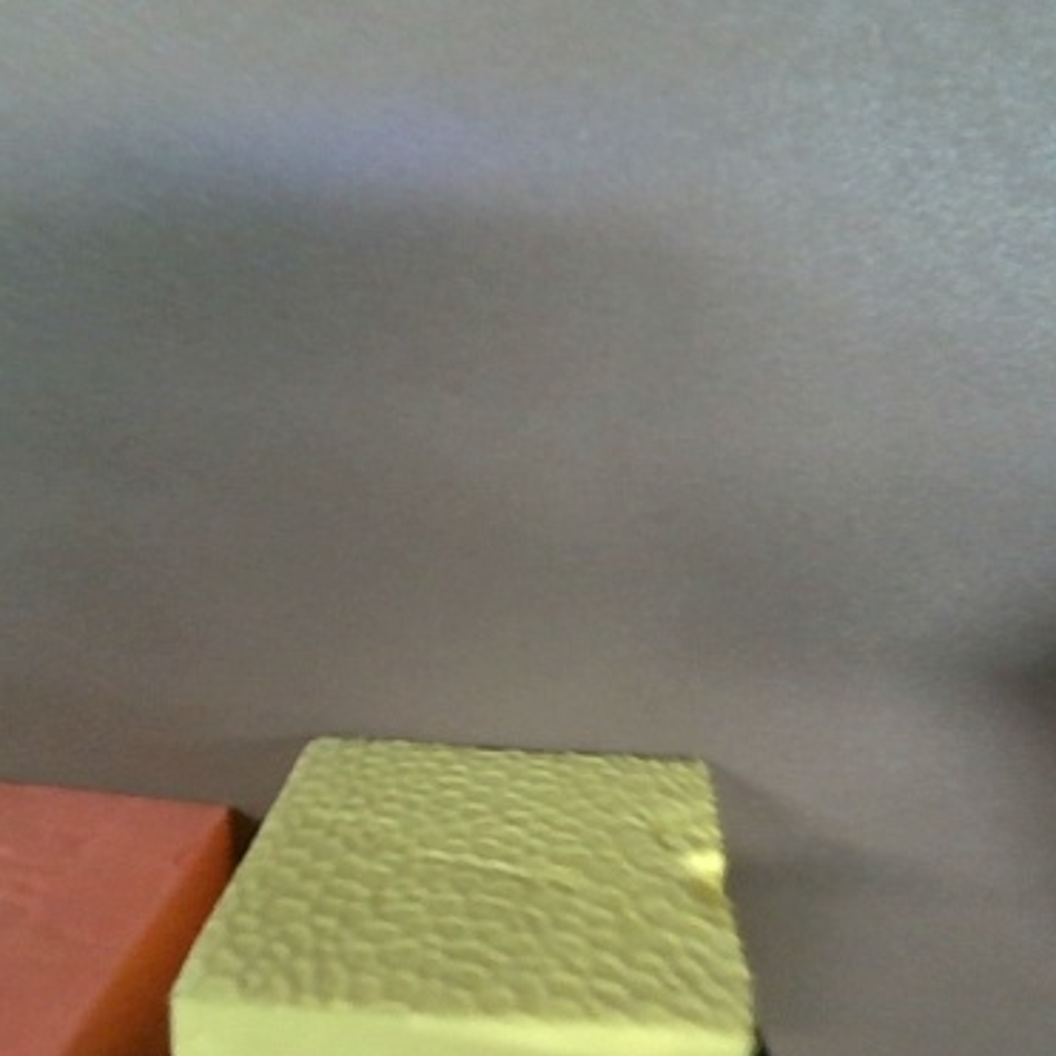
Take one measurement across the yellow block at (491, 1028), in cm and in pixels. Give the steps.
Physical size ≈ 5.5 cm
Edge pixels: (172, 1028), (755, 1028)
Size in the image = 755 − 172 = 583 px
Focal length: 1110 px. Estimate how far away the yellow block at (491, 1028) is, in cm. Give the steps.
Depth = focal length × physical size / size in the image = 1110 × 5.5 / 583 = 10.5 cm
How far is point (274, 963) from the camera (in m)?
0.107
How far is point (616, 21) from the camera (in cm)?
12.6
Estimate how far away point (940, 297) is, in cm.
13.5
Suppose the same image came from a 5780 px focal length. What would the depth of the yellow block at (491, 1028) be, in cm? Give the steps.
Depth = focal length × physical size / size in the image = 5780 × 5.5 / 583 = 54.5 cm
